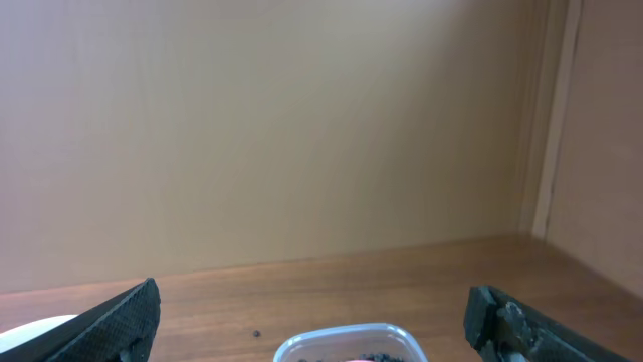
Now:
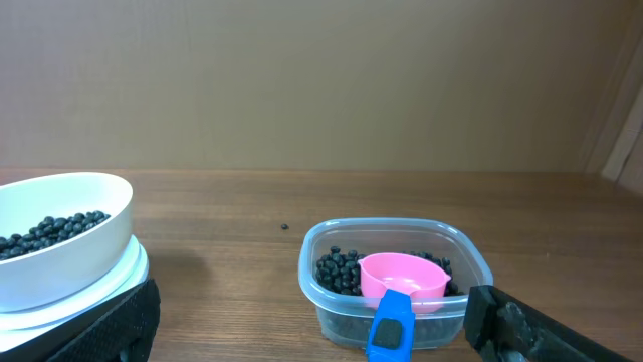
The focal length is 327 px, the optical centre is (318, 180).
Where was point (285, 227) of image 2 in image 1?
[257, 334]
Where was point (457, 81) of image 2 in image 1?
[397, 171]
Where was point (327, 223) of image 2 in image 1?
[291, 341]
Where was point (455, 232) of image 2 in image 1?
[404, 334]
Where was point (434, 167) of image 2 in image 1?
[389, 245]
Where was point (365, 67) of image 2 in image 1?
[315, 169]
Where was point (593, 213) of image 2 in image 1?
[526, 278]
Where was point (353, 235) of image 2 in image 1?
[316, 346]
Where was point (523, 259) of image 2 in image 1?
hidden
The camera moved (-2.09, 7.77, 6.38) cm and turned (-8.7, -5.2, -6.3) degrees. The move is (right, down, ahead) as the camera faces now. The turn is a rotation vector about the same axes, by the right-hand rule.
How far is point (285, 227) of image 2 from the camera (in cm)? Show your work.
Match in image 1: (257, 334)
Lens distortion: small
Corrected for the turn = (257, 334) rotated by (8.7, 5.2, 6.3) degrees = (277, 270)
Shift in y = 270 - 227 = 43 px
Pixels from centre = 270 - 180 = 90 px
Depth = (focal length × move down - pixels from centre × move ahead) / shift = (327 × 7.77 - 90 × 6.38) / 43 = (2540.79 - 574.2) / 43 = 1966.59 / 43 = 45.7 cm
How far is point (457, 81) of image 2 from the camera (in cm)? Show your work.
Match in image 1: (397, 171)
Lens distortion: small
Corrected for the turn = (397, 171) rotated by (8.7, 5.2, 6.3) degrees = (434, 131)
Shift in y = 131 - 81 = 50 px
Pixels from centre = 131 - 180 = -49 px
Depth = (focal length × move down - pixels from centre × move ahead) / shift = (327 × 7.77 - (-49) × 6.38) / 50 = (2540.79 - (-312.62)) / 50 = 2853.41 / 50 = 57.1 cm
